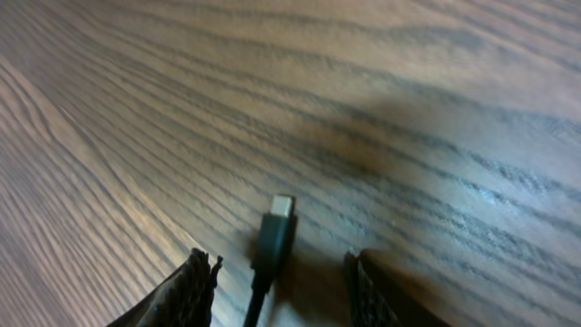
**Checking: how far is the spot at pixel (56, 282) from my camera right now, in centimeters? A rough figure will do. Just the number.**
14

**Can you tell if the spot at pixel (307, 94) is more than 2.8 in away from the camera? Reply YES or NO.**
YES

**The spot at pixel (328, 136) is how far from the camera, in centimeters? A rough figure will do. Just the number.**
11

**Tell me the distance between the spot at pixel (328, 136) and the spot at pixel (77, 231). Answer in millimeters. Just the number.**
130

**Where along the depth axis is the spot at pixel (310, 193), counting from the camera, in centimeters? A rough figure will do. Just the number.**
11

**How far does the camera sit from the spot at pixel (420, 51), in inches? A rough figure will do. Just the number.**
4

